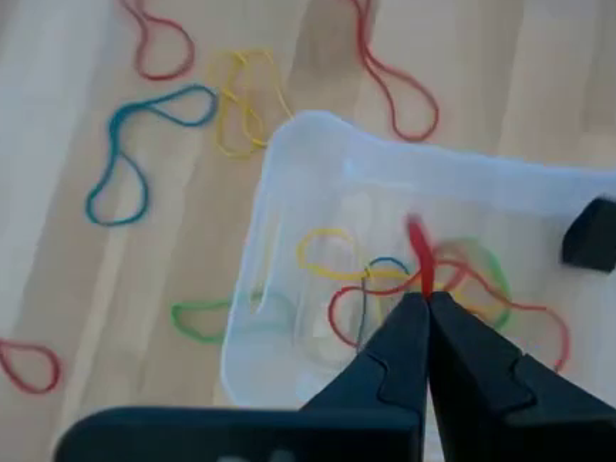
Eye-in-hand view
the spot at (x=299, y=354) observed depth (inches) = 10.9
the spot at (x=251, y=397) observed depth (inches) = 11.1
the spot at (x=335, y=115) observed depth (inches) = 11.7
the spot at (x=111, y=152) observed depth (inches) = 12.9
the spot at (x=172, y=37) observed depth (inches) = 13.0
